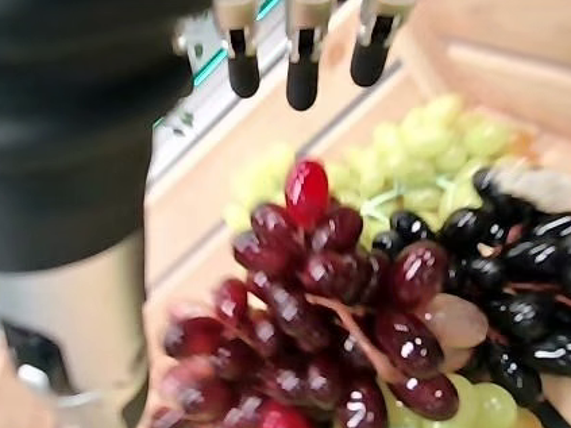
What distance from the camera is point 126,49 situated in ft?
0.173

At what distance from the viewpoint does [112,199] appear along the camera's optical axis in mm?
68

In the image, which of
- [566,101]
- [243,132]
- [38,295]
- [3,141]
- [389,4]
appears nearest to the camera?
[3,141]

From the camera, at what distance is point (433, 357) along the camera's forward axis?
15.7 cm

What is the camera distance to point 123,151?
6.3 centimetres

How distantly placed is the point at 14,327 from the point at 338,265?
0.385ft

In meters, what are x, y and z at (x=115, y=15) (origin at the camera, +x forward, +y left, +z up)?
(0.048, 0.020, 0.024)

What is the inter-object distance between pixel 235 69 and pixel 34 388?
124 millimetres

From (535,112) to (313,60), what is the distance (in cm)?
19.3

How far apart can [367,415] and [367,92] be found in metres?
0.270

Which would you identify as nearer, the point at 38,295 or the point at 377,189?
the point at 38,295

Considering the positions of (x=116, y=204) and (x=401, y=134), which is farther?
(x=401, y=134)

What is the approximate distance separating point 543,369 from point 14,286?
0.210m

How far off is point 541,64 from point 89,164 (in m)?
0.253

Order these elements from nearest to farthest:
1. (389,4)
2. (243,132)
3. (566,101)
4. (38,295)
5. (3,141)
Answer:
1. (3,141)
2. (38,295)
3. (389,4)
4. (566,101)
5. (243,132)

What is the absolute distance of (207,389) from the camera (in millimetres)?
188

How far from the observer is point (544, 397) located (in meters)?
0.217

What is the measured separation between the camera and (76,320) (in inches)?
3.19

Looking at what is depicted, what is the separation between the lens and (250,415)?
0.620 ft

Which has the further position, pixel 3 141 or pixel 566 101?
pixel 566 101

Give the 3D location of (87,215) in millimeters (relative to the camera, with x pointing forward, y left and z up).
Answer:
(67, 32, 0)

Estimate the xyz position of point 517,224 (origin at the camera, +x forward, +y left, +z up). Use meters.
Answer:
(0.225, -0.114, -0.005)

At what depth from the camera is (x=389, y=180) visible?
31.7cm
